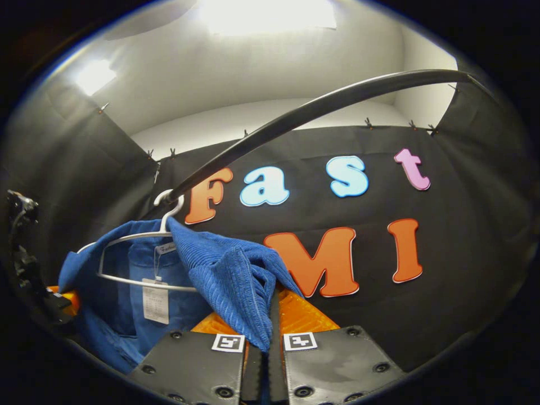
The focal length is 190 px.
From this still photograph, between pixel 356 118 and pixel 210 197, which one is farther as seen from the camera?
pixel 356 118

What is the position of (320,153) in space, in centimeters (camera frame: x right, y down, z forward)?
(27.1, -29.3, 90.3)

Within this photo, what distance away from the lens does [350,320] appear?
0.505 m

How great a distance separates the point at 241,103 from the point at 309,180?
5.904ft

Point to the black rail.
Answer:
(305, 112)

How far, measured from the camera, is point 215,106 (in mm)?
1945

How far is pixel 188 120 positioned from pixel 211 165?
88.68 inches

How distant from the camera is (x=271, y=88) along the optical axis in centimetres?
179.0

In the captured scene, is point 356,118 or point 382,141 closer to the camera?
point 382,141

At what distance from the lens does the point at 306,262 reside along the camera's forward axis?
2.165 ft

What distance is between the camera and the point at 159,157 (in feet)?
4.106

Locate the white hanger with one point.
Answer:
(165, 233)

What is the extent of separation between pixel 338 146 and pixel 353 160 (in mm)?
130

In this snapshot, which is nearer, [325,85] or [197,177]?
[197,177]

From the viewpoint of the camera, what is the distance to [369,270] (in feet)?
1.913

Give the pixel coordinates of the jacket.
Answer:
[127,310]

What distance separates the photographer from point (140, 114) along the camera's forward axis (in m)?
1.704

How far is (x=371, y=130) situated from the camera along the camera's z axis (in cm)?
91.7

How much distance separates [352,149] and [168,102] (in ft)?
7.242

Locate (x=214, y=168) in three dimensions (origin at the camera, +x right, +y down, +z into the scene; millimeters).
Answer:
(-70, -50, 219)
